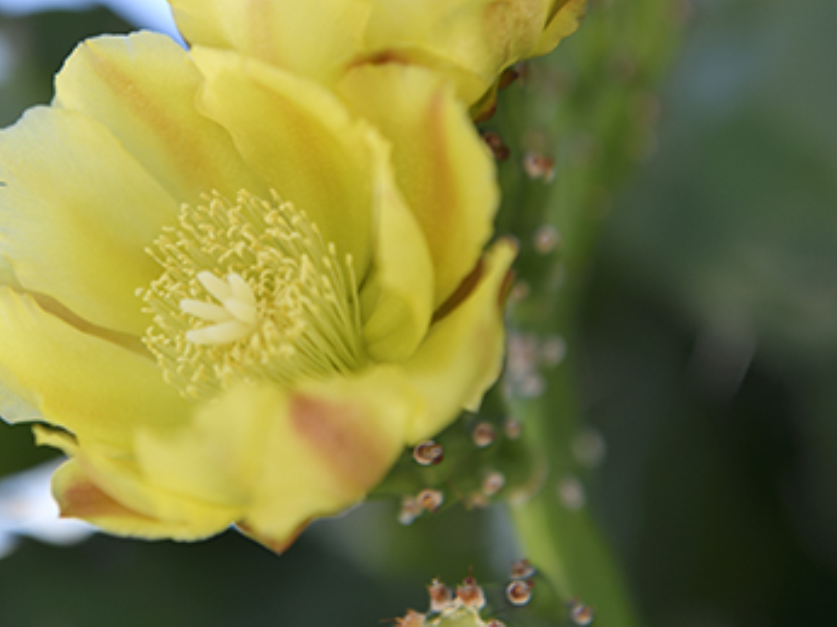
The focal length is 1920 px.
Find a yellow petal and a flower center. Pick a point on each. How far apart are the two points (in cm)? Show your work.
Yellow petal: at (276, 456), depth ≈ 21.0 cm
Flower center: at (250, 298), depth ≈ 24.9 cm
Offset across the image ≈ 1.4 cm
Depth offset = 24.9 - 21.0 = 3.9 cm
Distance = √(offset across the image² + depth offset²) = √(1.4² + 3.9²) = 4.1 cm
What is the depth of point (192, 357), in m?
0.25
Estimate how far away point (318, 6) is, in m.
0.22
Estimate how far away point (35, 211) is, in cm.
24.3
